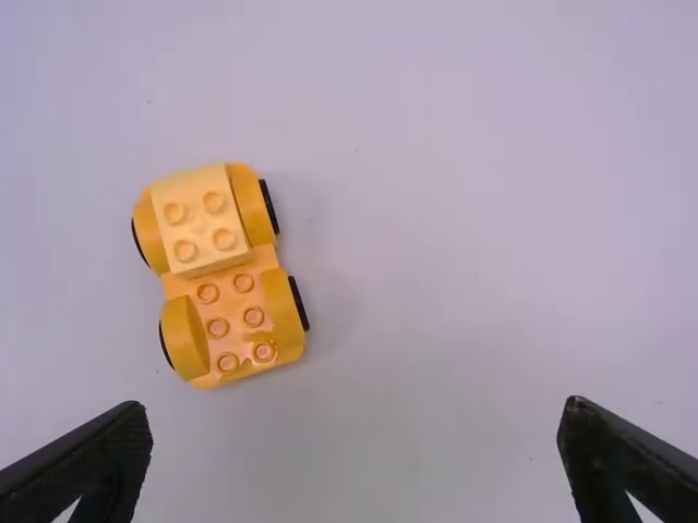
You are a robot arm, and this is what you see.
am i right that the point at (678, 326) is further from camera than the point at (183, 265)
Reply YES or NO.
YES
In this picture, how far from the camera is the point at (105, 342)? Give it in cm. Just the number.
20.1
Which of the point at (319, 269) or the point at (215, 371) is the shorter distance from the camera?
point at (215, 371)
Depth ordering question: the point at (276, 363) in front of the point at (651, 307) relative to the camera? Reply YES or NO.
YES
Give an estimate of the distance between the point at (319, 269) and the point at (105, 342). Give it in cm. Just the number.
10.7
